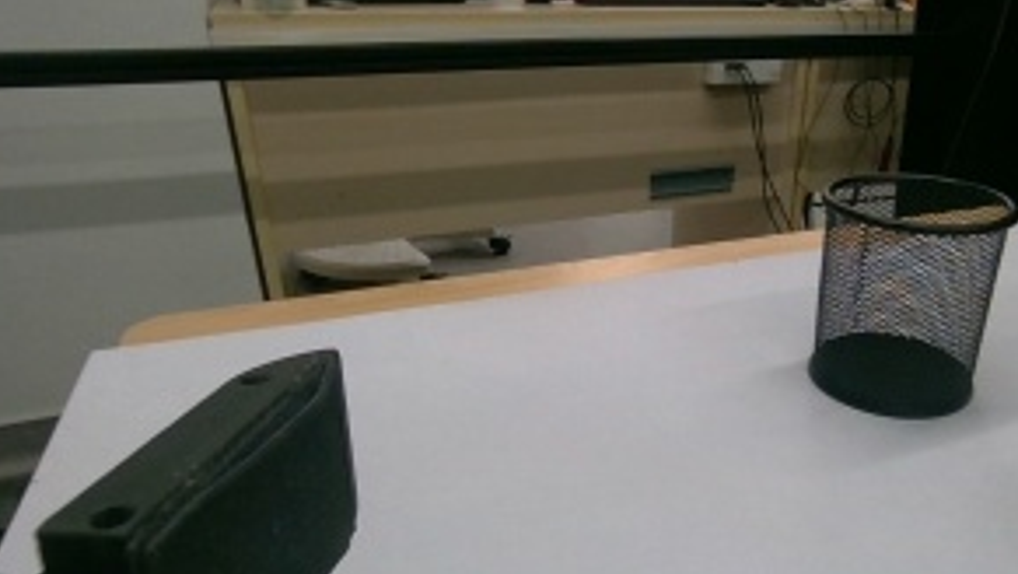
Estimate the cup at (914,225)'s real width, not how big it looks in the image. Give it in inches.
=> 3.0
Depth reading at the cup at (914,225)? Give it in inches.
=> 12.8
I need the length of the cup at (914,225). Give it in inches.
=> 5.0
